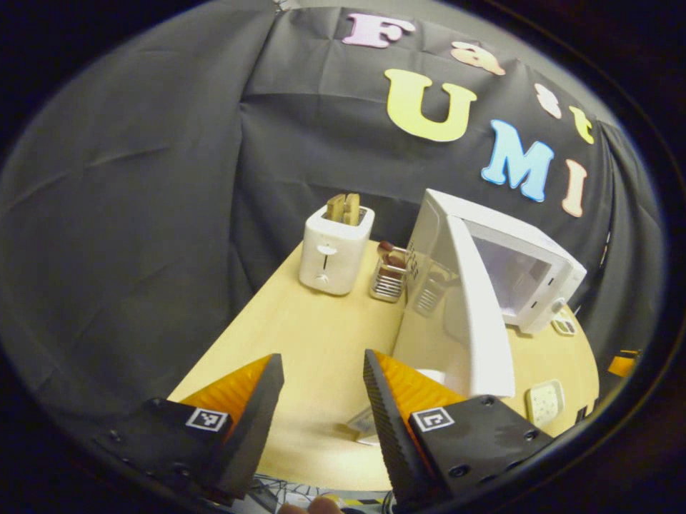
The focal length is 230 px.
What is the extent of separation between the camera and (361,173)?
759 millimetres

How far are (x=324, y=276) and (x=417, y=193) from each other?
0.538 metres

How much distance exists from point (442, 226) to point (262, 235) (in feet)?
2.347

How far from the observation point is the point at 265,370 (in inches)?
4.39

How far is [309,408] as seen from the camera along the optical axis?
9.98 inches

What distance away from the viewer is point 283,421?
0.734 feet

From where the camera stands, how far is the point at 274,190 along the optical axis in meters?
0.782

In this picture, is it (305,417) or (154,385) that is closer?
(305,417)

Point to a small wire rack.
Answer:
(391, 275)

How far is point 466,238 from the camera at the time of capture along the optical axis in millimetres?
313

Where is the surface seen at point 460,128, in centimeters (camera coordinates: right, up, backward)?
(45.2, 54.3, -64.1)

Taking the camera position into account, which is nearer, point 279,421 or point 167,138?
point 279,421

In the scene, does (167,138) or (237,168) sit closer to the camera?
(167,138)

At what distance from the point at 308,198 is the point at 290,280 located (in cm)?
41.9

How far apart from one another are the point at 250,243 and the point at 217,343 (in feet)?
2.176

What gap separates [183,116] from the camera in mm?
392

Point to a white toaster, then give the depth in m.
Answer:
[334, 250], 0.461 m

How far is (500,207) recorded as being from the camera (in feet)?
2.542

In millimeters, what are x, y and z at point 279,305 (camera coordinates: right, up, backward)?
(-127, -110, -436)

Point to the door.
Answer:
[480, 322]
